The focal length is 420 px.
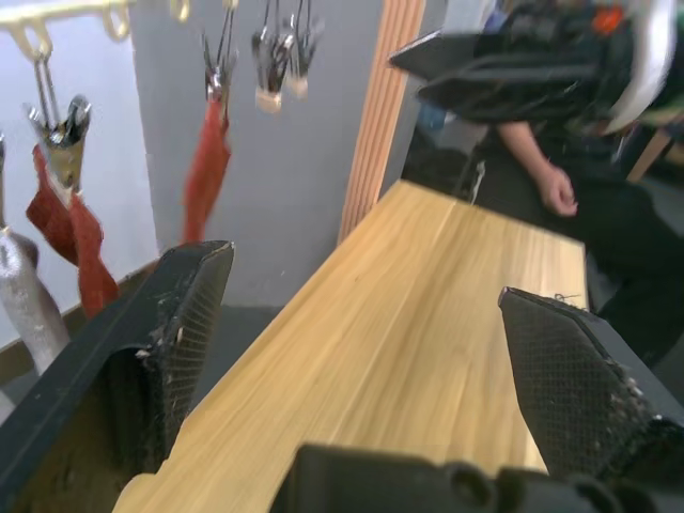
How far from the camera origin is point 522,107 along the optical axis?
19.5cm

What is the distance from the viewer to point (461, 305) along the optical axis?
17.03 inches

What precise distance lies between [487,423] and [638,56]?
25.6cm

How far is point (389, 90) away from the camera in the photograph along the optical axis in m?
0.49

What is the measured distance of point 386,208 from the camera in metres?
0.61

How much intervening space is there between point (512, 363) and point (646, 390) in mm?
38

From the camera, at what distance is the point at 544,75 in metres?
0.19

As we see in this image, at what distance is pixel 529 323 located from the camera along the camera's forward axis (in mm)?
93

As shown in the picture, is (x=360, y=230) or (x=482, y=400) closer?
(x=482, y=400)

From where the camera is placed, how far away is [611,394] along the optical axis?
6.7cm

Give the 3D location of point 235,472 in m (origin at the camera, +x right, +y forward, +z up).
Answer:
(-0.070, 0.282, -0.145)

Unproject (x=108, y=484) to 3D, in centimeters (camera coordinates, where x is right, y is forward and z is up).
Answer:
(-3.5, 6.4, -3.5)

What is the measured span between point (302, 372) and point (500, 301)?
279 mm

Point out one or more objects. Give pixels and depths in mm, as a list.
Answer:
- seated person (555, 193): 1018 mm

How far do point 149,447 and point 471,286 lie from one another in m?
0.42

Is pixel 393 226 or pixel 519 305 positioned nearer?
pixel 519 305

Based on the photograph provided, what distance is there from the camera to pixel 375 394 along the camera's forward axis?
0.34m
